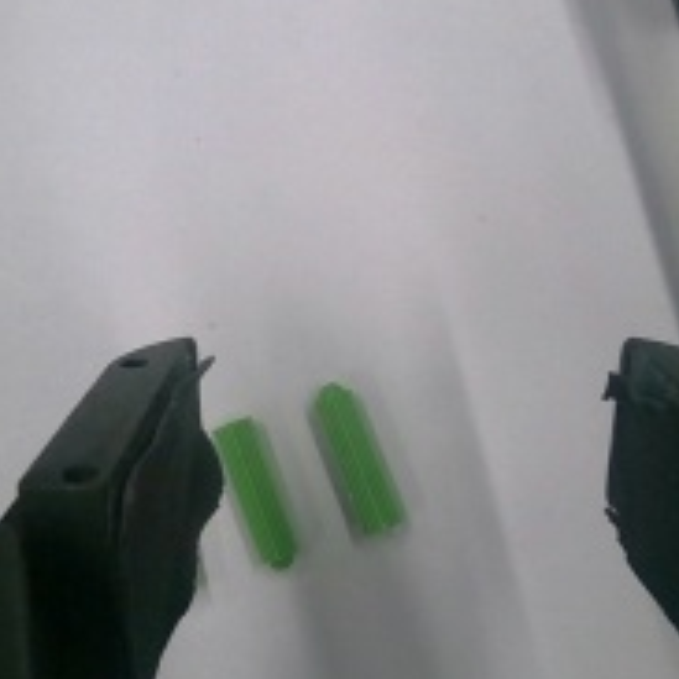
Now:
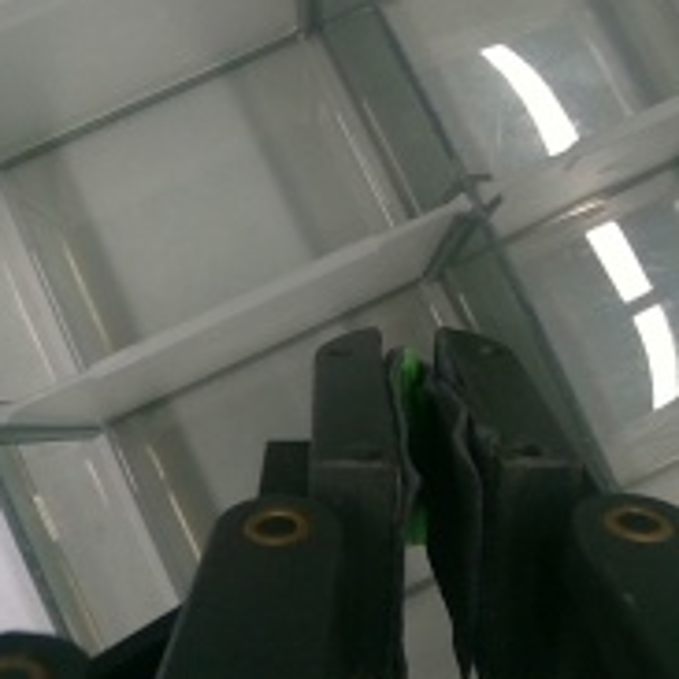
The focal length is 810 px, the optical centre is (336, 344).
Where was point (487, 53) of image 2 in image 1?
out of view
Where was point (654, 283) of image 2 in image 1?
out of view
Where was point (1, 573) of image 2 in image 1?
out of view
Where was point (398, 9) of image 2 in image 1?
out of view
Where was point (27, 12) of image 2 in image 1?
out of view
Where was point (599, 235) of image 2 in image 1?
out of view
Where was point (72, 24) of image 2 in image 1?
out of view
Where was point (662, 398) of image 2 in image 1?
out of view
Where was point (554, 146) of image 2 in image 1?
out of view
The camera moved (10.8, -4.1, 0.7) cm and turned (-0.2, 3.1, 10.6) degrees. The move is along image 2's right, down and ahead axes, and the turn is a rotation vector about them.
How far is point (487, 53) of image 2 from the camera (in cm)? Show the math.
Match in image 1: out of view, so can't triangulate
Depth by eye ≈ 14.2 cm
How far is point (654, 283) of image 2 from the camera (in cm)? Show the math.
Match in image 1: out of view, so can't triangulate
Depth by eye ≈ 13.9 cm
